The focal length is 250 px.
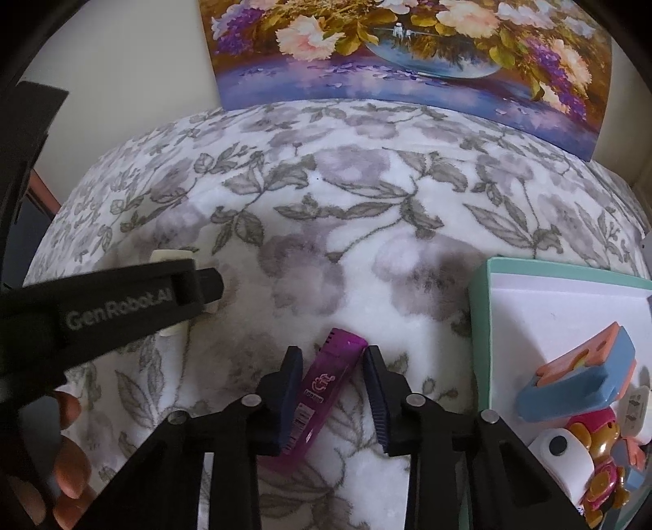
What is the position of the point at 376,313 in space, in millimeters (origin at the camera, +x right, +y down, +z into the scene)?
(25, 14, 135)

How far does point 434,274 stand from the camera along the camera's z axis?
0.140m

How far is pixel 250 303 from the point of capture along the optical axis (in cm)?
14.6

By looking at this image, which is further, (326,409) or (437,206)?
(437,206)

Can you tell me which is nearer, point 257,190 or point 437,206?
point 437,206

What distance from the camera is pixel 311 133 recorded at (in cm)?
22.3

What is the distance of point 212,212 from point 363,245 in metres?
0.128

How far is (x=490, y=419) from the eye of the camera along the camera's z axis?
0.062 metres

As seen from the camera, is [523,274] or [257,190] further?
[257,190]

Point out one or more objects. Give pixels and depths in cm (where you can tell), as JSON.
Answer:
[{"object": "teal box", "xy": [481, 326], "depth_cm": 10.4}, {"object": "blue-and-orange block", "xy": [579, 379]}, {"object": "purple translucent case", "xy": [322, 391], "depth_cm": 11.3}, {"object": "flower painting", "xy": [408, 49]}, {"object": "cream block", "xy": [171, 256]}]

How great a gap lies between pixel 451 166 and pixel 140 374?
0.960 ft

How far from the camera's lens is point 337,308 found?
0.138 meters

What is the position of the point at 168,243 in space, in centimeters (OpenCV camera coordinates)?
(-13.8, -3.7, 17.9)

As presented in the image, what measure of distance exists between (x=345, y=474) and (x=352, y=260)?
121mm

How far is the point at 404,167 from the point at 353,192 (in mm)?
49

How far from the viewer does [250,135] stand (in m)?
0.241

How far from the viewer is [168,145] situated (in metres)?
0.280

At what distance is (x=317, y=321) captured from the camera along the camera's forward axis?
5.37 inches
